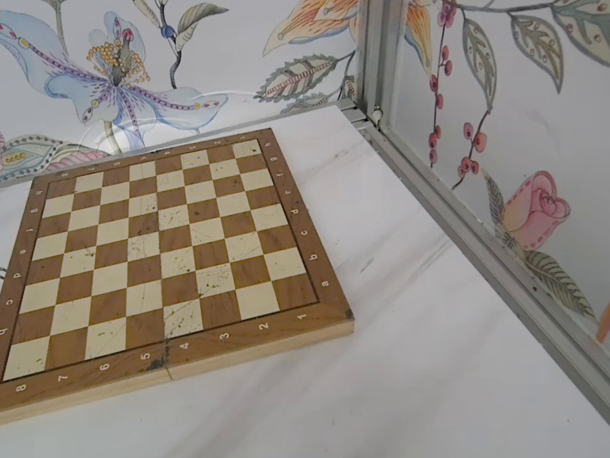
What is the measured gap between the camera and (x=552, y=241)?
1.182 ft

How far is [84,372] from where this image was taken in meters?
0.252

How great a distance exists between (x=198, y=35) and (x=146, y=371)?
353mm

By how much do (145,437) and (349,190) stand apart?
9.91 inches

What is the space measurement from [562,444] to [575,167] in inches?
7.30

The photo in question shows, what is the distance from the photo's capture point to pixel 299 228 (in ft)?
1.123

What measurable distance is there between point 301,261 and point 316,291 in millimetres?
30

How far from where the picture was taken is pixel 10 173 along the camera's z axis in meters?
0.467

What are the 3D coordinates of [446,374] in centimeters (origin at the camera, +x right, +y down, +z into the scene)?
(8.5, 8.3, 26.6)

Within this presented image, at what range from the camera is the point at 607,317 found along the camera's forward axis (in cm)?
32.9

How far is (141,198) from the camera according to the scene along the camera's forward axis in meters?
0.377

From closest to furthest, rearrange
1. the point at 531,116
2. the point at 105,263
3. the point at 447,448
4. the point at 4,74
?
the point at 447,448, the point at 105,263, the point at 531,116, the point at 4,74

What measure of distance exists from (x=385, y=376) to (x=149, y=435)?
145 millimetres

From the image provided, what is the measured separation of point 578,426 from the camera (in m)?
0.243

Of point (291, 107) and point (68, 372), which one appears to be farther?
point (291, 107)

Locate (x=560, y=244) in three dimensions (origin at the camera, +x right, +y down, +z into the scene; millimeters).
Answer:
(197, 12, 355)

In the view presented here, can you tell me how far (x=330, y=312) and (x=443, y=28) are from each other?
0.301m

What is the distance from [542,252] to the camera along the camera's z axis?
372 mm

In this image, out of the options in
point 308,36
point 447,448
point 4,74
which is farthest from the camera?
point 308,36

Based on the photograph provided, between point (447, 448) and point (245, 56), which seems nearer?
point (447, 448)

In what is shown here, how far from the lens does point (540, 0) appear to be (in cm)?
33.8

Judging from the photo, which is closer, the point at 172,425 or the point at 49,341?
the point at 172,425

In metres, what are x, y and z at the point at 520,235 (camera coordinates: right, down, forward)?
(0.183, 0.007, 0.390)
